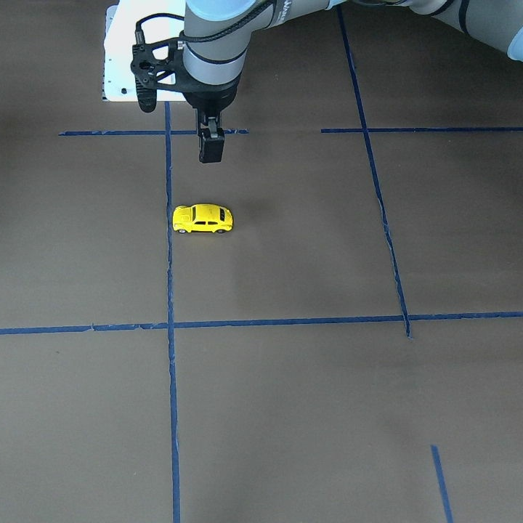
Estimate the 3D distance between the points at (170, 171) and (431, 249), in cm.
50.6
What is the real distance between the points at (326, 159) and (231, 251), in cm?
28.1
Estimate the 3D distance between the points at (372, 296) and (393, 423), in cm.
21.4
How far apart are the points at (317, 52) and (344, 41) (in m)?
0.08
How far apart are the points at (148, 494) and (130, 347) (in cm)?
22.0
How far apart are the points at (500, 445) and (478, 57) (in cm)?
83.6
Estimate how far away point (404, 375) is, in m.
0.82
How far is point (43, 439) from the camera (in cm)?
75.6
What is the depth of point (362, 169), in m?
0.98
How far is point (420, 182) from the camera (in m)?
0.97
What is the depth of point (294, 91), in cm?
106.1
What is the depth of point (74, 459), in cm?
74.6
